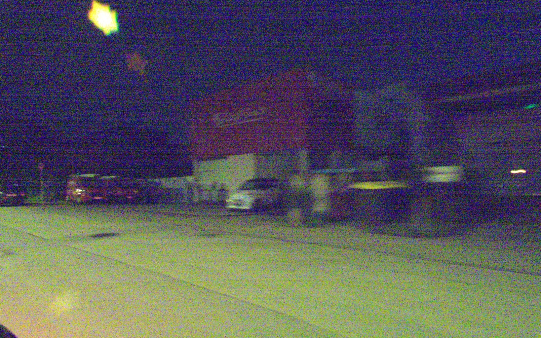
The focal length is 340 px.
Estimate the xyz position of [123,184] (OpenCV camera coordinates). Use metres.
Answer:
(-12.92, 1.36, 29.75)

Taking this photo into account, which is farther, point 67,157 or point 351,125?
point 67,157

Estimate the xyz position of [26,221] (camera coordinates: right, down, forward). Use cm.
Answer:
(-997, 209, 1392)

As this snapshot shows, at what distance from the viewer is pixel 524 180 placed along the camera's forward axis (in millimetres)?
15510

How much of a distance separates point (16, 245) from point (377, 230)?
29.9ft

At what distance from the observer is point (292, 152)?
18285 mm

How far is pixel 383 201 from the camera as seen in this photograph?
29.2ft

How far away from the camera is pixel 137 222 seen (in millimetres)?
12921

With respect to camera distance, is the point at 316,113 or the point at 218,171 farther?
the point at 218,171

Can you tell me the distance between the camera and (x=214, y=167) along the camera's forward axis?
901 inches

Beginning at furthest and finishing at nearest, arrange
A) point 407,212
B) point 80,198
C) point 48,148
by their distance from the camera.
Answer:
1. point 48,148
2. point 80,198
3. point 407,212

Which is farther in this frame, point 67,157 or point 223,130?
point 67,157

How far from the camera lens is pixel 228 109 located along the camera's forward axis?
70.6 feet

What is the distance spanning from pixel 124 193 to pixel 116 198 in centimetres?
73

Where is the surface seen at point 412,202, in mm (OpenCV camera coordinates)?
(4384, 1001, 10258)

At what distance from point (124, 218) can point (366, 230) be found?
413 inches

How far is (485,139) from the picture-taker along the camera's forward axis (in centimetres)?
1655

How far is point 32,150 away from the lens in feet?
120

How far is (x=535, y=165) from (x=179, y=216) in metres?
16.6

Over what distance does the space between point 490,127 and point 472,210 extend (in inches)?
317

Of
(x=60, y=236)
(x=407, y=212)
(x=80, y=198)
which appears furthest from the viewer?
(x=80, y=198)

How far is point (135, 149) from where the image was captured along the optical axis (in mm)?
55169

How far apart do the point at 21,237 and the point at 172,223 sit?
442 cm
